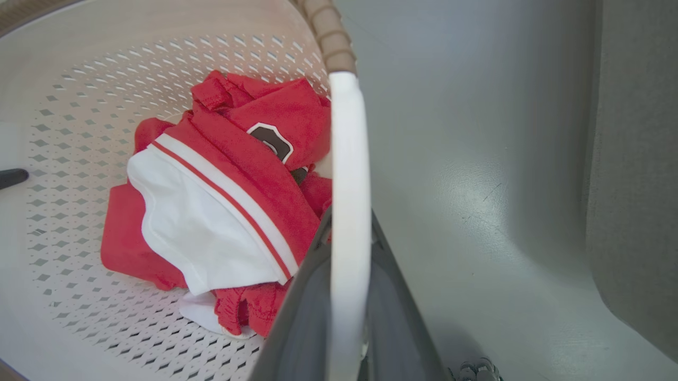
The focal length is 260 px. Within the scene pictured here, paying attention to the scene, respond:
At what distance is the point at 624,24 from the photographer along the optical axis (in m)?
0.187

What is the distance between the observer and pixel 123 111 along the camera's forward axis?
0.775ft

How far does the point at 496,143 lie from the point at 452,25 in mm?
152

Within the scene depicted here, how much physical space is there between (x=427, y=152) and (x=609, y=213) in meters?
0.192

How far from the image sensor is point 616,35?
0.643 feet

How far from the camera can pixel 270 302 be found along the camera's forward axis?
18.5 cm

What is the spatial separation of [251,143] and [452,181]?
0.861 ft

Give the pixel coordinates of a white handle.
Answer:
(347, 184)

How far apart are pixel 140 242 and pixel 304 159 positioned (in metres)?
0.152

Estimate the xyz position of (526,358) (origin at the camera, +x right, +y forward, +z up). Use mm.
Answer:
(243, 327, -222)

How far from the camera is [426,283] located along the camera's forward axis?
368mm

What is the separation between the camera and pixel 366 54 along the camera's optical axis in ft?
1.157

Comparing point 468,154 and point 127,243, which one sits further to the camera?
point 468,154

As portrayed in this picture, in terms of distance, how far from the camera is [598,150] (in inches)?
8.18

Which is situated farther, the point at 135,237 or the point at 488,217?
the point at 488,217

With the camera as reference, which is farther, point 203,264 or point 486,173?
point 486,173

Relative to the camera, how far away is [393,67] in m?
0.343

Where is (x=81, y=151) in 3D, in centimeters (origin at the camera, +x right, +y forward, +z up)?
(-23.5, 22.8, 3.4)
